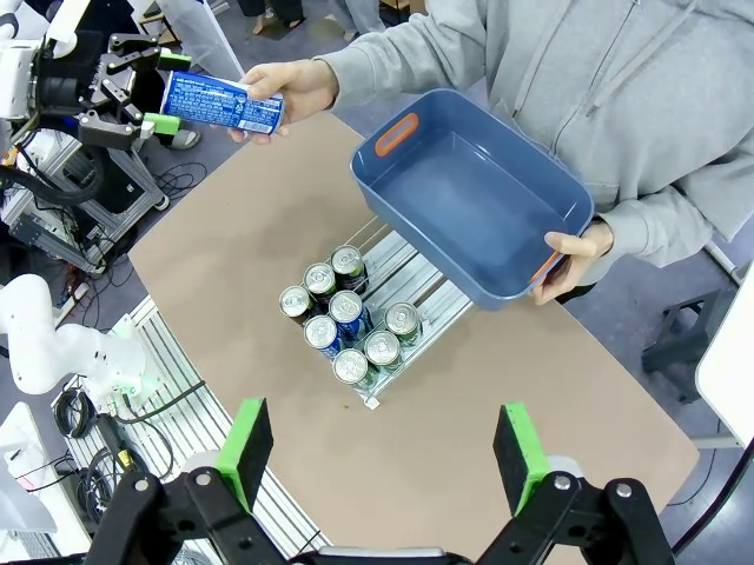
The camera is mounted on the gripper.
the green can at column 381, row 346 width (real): 2 inches
